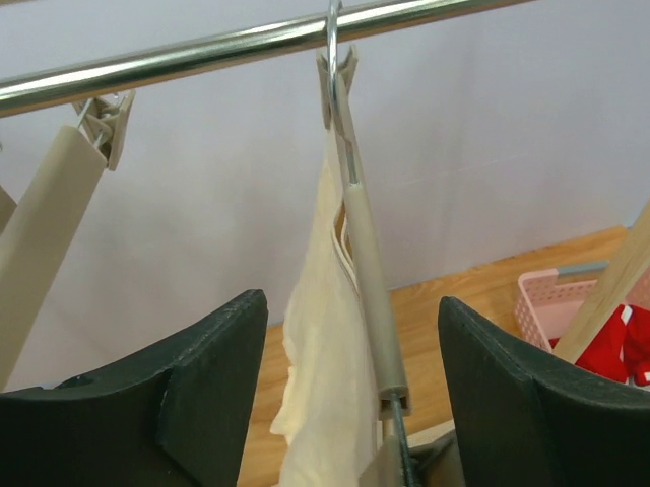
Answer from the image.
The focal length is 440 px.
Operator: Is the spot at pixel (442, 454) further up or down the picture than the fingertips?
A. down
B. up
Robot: A
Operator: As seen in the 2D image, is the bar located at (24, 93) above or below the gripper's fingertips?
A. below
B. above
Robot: B
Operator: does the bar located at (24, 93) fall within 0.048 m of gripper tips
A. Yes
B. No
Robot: B
